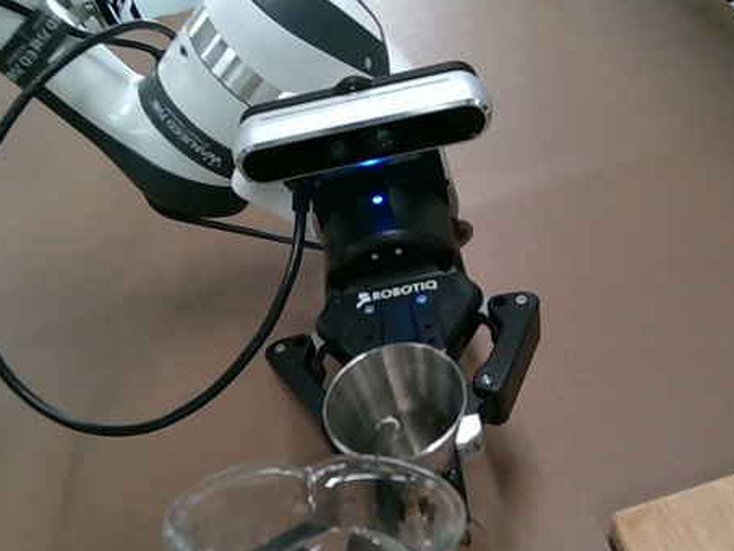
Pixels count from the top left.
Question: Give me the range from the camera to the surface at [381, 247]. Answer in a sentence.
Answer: From the look of it, the surface at [381, 247] is 20.7cm from the camera.

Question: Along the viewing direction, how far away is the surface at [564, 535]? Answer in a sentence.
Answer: The surface at [564, 535] has a depth from the camera of 30.8cm.

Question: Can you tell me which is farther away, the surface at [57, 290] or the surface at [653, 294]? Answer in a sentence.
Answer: Of the surface at [57, 290] and the surface at [653, 294], the one sitting further away is the surface at [57, 290].

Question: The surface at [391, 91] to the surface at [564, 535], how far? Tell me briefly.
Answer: Straight-line distance, the surface at [391, 91] to the surface at [564, 535]: 23.9cm.

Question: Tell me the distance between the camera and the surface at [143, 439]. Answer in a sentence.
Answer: The camera is separated from the surface at [143, 439] by 43.0cm.

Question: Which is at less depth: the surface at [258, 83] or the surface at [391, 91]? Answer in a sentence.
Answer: Of the surface at [258, 83] and the surface at [391, 91], nearest the camera position is the surface at [391, 91].

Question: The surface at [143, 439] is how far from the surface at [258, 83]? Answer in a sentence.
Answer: The real-world distance between the surface at [258, 83] and the surface at [143, 439] is approximately 28.7cm.

